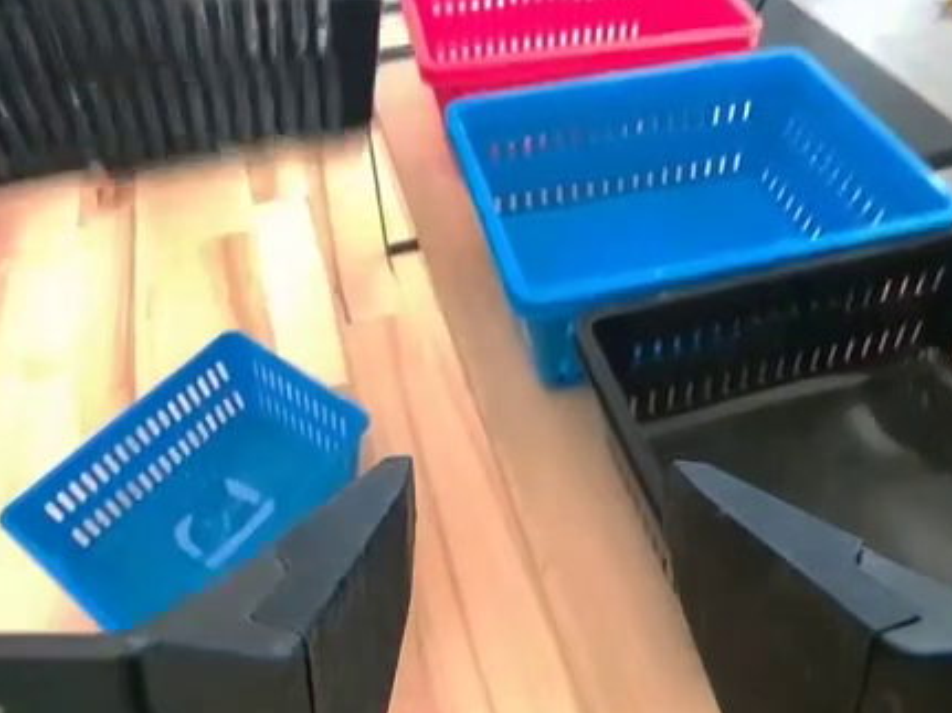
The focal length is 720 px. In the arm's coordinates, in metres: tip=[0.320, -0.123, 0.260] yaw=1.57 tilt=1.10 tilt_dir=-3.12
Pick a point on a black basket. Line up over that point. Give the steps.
Black basket: pixel (906, 420)
Going straight down, the gripper lands: below the image
Gap right in the image ~ 0.131 m
Gap up in the image ~ 0.089 m
Image right, in the arm's axes = (cos(yaw), sin(yaw)) = (cos(1.57), sin(1.57)) = (0.001, 1.000)
Image up, in the arm's axes = (-sin(yaw), cos(yaw)) = (-1.000, 0.001)
Move = gap right * image right + gap up * image up = 0.131 * (0.001, 1.000) + 0.089 * (-1.000, 0.001) = (-0.089, 0.131) m
Target = tip + move = (0.320, -0.123) + (-0.089, 0.131) = (0.231, 0.008) m
Length of the move = sqrt((-0.089)**2 + 0.131**2) = 0.158 m
Already lined up (within 0.02 m)? 0.158 >= 0.02, so no
